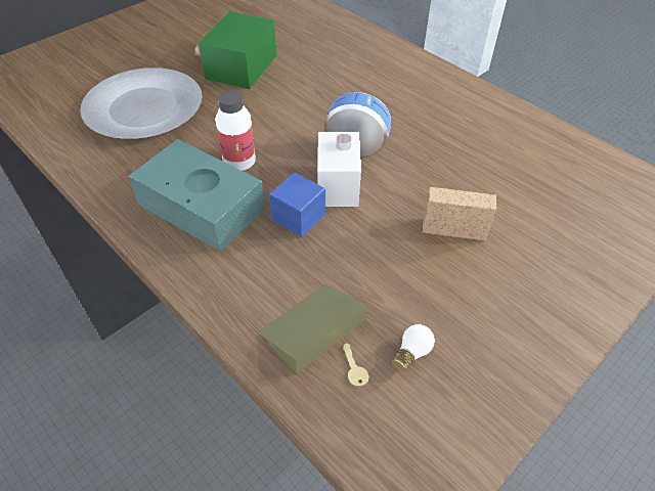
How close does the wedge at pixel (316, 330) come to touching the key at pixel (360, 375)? About 0.008 m
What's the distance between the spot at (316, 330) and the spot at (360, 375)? About 0.062 m
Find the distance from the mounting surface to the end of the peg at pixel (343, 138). About 0.012 m
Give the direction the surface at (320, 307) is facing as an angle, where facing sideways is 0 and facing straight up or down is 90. About 66°
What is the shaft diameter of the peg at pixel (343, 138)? About 0.019 m
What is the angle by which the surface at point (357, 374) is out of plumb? About 89°
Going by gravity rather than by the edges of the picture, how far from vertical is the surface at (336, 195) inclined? About 0°
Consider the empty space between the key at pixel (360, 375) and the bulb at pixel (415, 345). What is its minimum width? About 0.026 m
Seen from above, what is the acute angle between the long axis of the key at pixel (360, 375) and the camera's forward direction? About 18°
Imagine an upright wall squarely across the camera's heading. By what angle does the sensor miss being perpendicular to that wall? About 40°
